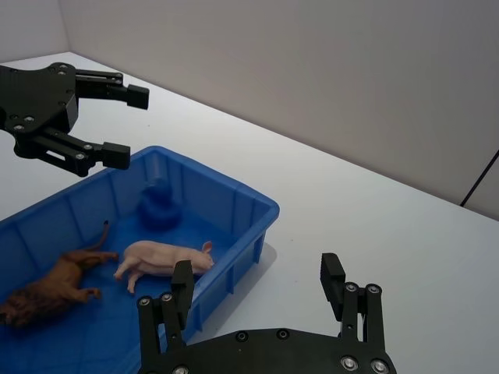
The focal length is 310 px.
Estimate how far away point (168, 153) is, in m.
0.351
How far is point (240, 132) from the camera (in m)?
0.559
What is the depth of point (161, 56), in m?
0.640
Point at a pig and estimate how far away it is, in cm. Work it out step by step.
Location: (144, 257)
Endpoints: (115, 273), (211, 245)
Apparent size = √((211 − 115)² + (273 − 245)²) = 100 px
Real size ≈ 9.3 cm
Depth = focal length × real size ÷ apparent size = 310 × 9.3 ÷ 100 = 28.8 cm
